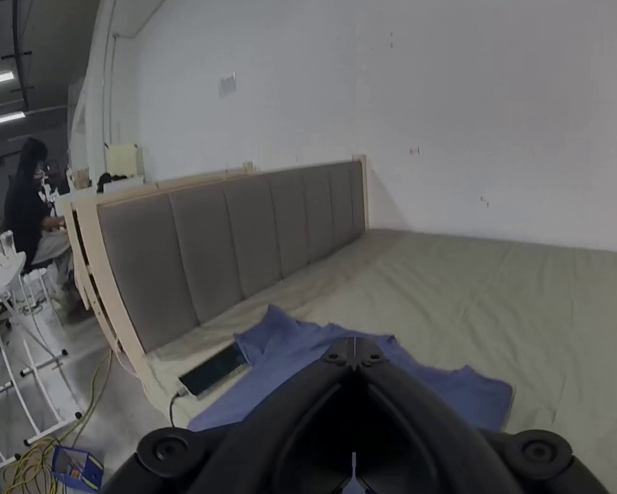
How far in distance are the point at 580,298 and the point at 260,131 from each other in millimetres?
1853

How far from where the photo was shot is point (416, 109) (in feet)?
3.435

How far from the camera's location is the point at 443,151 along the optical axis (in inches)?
40.96

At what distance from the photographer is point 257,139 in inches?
67.52

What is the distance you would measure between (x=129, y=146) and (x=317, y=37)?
9.953ft

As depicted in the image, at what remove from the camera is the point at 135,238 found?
20.11 inches

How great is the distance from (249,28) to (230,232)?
5.533ft

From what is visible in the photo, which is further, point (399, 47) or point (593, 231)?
point (399, 47)

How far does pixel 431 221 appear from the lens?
1.179m

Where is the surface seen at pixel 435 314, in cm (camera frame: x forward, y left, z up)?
(59.3, -30.1, -16.9)

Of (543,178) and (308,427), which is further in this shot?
(543,178)

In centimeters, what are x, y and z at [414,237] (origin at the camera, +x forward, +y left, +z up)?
(113.2, -46.9, 3.7)

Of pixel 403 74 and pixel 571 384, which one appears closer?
pixel 571 384

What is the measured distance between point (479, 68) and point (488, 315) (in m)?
1.010

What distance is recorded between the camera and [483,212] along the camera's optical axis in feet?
3.308

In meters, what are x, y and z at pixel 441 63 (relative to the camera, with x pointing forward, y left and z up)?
(0.898, -0.559, 0.810)

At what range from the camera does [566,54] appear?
1.740 feet

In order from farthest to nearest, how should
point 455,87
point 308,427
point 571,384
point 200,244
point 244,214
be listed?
point 455,87
point 244,214
point 200,244
point 571,384
point 308,427

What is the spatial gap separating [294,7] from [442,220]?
154.7cm

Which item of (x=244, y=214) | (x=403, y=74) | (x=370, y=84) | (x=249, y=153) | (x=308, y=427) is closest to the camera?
(x=308, y=427)

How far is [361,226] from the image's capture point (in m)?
1.300

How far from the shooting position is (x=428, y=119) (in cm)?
103.1

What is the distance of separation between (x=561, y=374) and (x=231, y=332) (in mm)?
718
